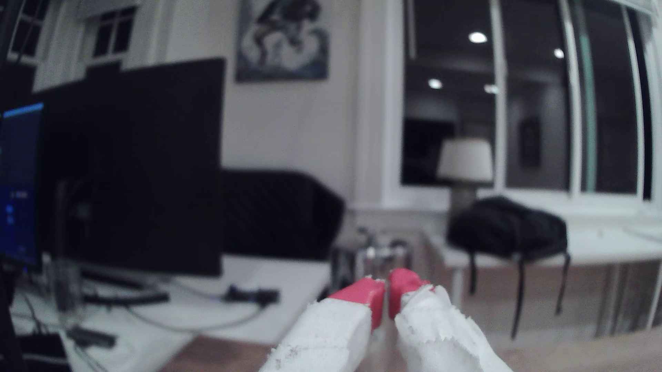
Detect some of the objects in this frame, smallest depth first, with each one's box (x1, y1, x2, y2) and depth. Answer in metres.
black monitor: [0, 103, 43, 268], 0.588 m
black monitor: [35, 59, 225, 276], 0.611 m
black power adapter: [223, 285, 280, 308], 0.741 m
framed painting: [236, 0, 330, 82], 1.674 m

